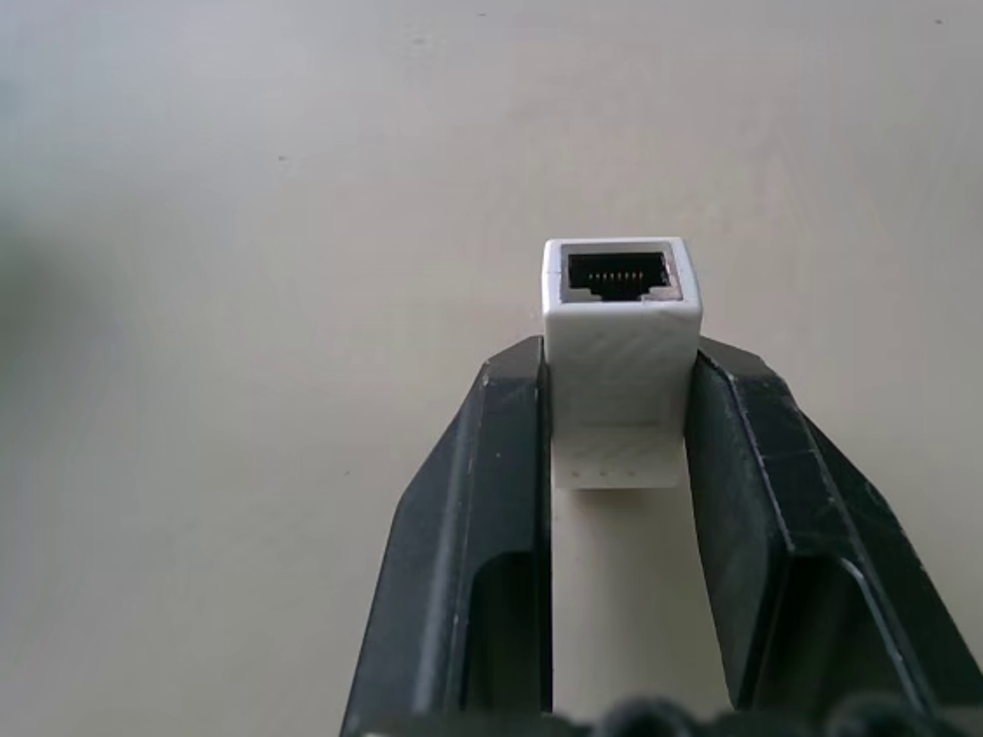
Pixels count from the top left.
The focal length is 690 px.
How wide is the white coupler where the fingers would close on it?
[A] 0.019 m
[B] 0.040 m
A
